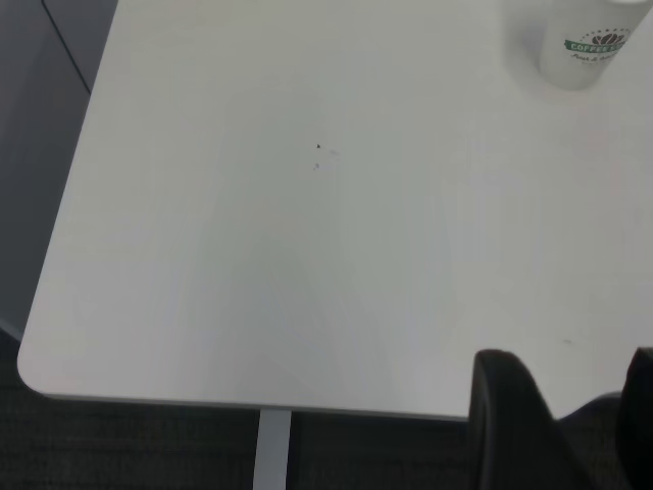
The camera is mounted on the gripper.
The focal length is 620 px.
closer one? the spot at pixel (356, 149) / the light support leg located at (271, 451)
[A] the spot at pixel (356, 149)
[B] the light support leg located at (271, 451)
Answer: A
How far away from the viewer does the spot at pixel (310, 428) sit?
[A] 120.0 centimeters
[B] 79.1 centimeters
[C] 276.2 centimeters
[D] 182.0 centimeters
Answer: A
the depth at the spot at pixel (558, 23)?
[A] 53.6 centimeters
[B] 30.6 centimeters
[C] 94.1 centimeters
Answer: A
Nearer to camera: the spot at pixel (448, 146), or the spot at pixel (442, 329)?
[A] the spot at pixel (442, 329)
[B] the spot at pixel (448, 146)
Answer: A
